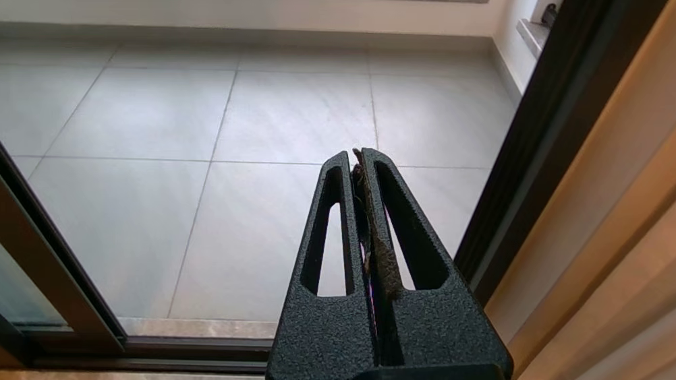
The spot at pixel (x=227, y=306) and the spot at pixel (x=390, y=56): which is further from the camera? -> The spot at pixel (x=390, y=56)
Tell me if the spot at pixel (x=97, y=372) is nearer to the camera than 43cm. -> Nope
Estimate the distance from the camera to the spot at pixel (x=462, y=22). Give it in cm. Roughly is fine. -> 205cm
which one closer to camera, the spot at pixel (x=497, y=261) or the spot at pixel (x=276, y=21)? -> The spot at pixel (x=497, y=261)
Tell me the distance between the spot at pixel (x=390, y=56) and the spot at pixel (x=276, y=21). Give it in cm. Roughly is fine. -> 57cm
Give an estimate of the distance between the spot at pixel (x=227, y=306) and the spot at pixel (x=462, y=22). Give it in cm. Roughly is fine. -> 168cm
